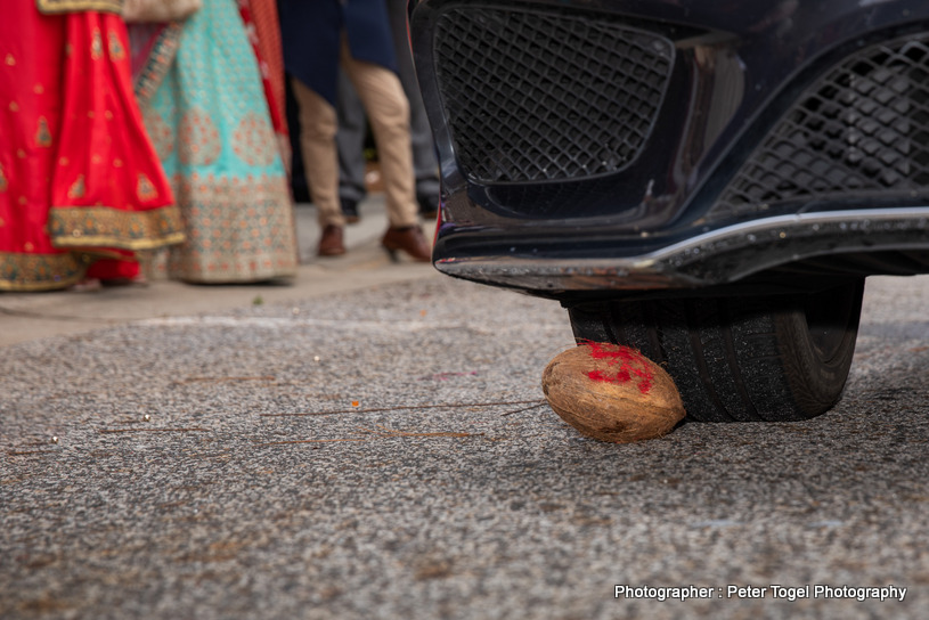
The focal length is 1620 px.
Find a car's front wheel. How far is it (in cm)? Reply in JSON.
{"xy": [740, 348], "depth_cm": 157.7}
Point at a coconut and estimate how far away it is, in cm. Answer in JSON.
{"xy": [612, 393], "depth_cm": 157.1}
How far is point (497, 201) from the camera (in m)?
1.498
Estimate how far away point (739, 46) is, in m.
1.389
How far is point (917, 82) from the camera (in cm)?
134.8
